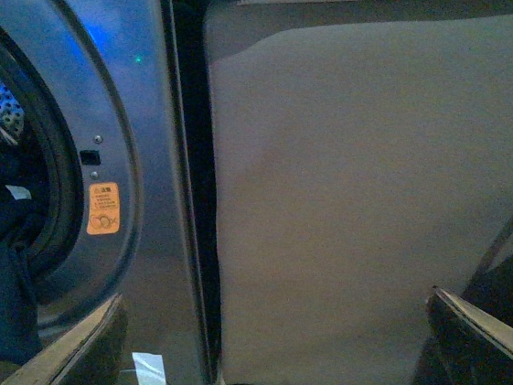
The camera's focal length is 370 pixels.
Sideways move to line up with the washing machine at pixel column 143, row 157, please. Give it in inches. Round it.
4 inches left or so.
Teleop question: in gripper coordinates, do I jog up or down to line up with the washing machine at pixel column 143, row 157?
Shift down.
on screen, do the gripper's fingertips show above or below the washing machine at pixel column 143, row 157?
The gripper's fingertips appear below the washing machine at pixel column 143, row 157 in the picture.
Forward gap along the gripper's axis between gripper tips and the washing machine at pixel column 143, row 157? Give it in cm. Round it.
24 centimetres from the fingertips.
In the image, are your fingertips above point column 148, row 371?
Yes.
